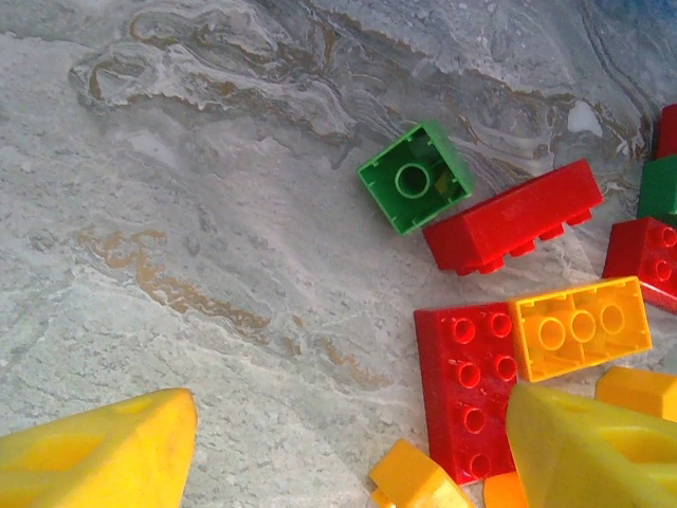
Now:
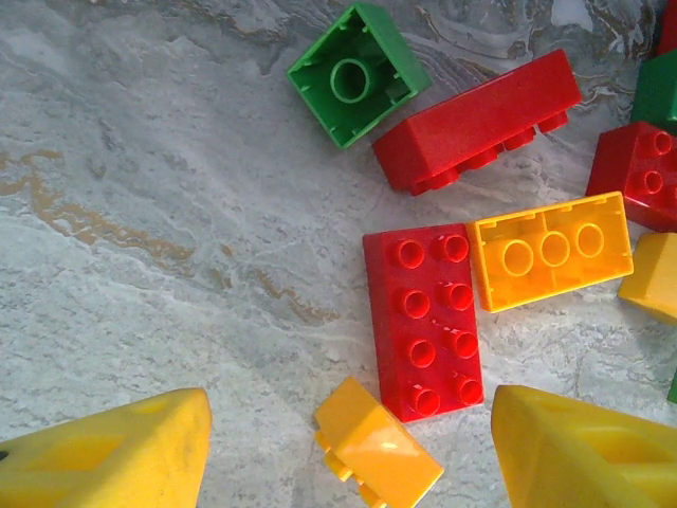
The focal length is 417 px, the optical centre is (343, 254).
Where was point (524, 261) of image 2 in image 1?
[557, 337]
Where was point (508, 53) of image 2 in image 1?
[533, 154]
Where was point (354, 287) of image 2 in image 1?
[406, 356]
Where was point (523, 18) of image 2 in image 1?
[545, 125]
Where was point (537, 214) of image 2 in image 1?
[568, 295]
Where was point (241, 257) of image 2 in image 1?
[310, 327]
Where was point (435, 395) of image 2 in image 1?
[486, 459]
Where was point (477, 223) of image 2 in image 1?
[518, 303]
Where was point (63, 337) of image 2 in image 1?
hidden
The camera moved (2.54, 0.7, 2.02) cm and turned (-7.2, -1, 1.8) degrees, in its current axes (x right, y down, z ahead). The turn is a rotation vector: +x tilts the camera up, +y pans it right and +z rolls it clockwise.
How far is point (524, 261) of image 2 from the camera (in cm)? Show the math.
In image 1: (557, 337)
Lens distortion: small
Without the rotation = (557, 337) rotated by (7.2, 1, -1.8) degrees = (564, 277)
Shift in x = 564 − 524 = 40 px
Pixels from centre = 564 − 343 = 221 px
Depth = (focal length × move right − pixels from centre × move ahead) / shift = (417 × 2.54 − 221 × 2.02) / 40 = (1059.18 − 446.42) / 40 = 612.76 / 40 = 15.3 cm
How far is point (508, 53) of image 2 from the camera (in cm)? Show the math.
In image 1: (533, 154)
Lens distortion: small
Without the rotation = (533, 154) rotated by (7.2, 1, -1.8) degrees = (546, 89)
Shift in x = 546 − 508 = 38 px
Pixels from centre = 546 − 343 = 203 px
Depth = (focal length × move right − pixels from centre × move ahead) / shift = (417 × 2.54 − 203 × 2.02) / 38 = (1059.18 − 410.06) / 38 = 649.12 / 38 = 17.1 cm
